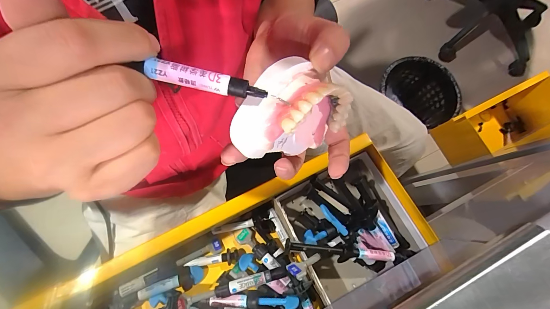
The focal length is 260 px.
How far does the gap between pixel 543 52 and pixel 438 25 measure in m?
0.55

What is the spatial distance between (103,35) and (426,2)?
153.7 centimetres

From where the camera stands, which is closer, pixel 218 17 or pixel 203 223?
pixel 218 17

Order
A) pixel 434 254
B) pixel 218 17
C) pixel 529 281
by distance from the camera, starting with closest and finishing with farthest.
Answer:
pixel 529 281 < pixel 218 17 < pixel 434 254

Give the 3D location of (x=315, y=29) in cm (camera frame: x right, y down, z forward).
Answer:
(2.8, -8.7, 17.8)

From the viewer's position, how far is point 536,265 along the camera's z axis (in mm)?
148

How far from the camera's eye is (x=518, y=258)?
15.3 centimetres

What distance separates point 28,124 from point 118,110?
0.104 feet

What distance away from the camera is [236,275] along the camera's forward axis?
291mm

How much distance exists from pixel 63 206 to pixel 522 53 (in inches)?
65.65

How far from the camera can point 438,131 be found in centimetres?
67.8

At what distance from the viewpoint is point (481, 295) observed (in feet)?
0.47

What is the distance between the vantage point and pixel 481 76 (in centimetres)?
110.3

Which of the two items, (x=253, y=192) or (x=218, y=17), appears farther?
(x=253, y=192)

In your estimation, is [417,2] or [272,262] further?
[417,2]

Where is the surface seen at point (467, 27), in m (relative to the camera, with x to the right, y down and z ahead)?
(0.848, -0.561, 1.135)

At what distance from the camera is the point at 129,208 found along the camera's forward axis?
0.36 m

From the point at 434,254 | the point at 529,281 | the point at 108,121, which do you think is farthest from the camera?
the point at 434,254

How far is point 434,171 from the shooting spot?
0.73 m

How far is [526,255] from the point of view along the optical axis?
153 millimetres

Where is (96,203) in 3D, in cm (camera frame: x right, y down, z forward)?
(-25.3, 7.0, 36.5)

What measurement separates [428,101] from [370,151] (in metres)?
0.80

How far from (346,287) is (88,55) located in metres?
0.32
